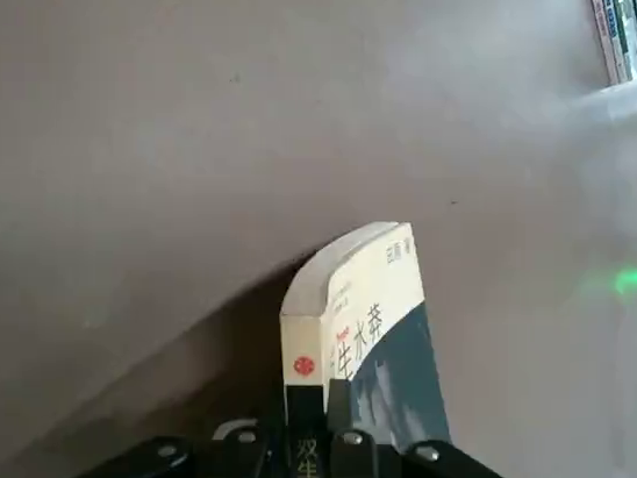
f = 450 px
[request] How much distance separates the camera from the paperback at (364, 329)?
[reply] 191mm
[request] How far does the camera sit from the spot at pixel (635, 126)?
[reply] 1160mm
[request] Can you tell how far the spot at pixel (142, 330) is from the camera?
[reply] 168mm
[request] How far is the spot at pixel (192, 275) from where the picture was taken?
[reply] 187mm
